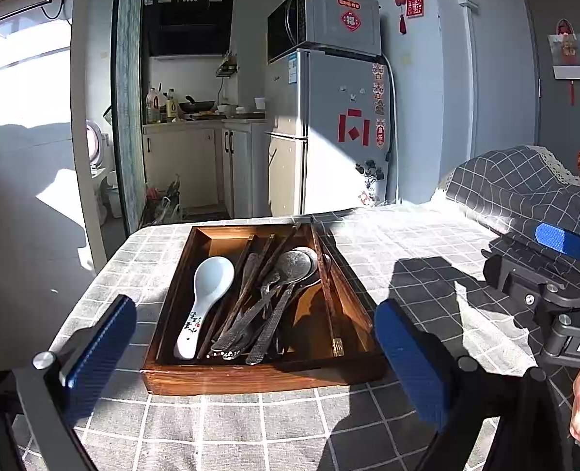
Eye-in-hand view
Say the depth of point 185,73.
221.8cm

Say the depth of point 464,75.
84.0cm

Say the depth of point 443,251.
42.8cm

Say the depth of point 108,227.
184.7cm

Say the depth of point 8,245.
53.0cm

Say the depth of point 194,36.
207.1cm

